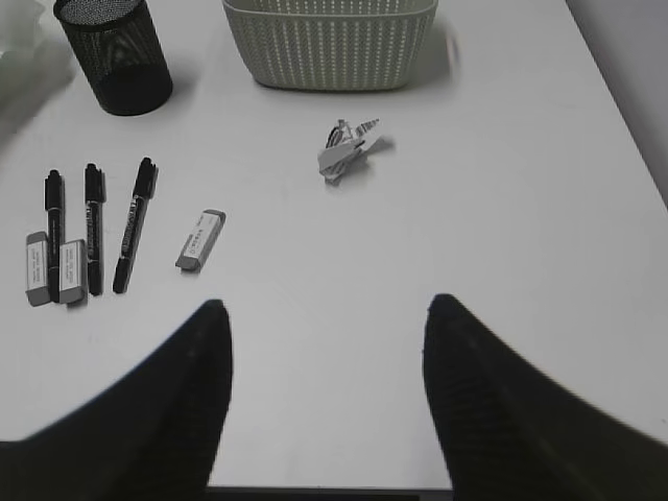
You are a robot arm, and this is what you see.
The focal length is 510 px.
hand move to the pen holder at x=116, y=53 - Left by 0.184m, up by 0.027m, forward by 0.390m
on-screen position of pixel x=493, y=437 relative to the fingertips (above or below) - Below
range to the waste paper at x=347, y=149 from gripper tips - 0.326m
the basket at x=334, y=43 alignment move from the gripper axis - Right by 0.010m, up by 0.036m
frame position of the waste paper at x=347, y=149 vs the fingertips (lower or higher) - Higher
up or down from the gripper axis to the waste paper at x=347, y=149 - Down
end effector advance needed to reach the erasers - 0.265m
